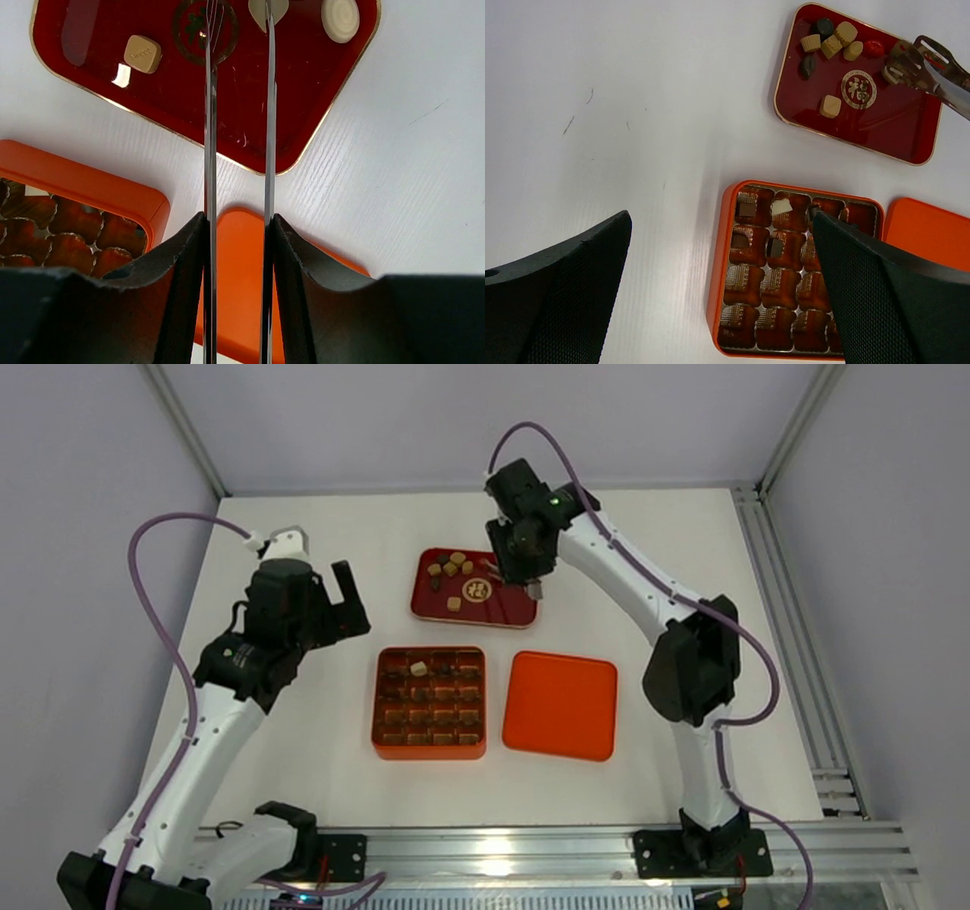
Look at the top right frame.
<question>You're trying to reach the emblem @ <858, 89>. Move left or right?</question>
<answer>Right, as far as I can tell.</answer>
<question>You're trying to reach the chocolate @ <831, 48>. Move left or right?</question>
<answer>Right, as far as I can tell.</answer>
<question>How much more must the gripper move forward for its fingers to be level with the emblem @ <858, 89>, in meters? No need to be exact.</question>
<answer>Roughly 0.28 meters.</answer>
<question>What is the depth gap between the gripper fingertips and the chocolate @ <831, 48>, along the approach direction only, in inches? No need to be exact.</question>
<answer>The chocolate @ <831, 48> is 12 inches ahead.</answer>
